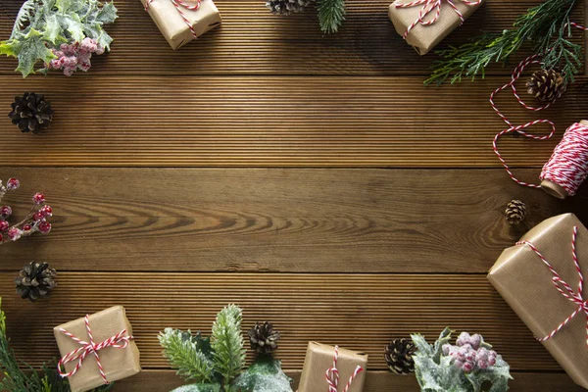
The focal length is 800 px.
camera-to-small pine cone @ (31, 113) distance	960 mm
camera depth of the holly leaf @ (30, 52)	924 mm
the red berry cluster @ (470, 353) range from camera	872 mm
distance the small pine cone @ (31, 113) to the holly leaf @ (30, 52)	77 mm
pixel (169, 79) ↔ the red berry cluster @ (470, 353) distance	481 mm
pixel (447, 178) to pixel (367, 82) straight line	152 mm
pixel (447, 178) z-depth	966 mm
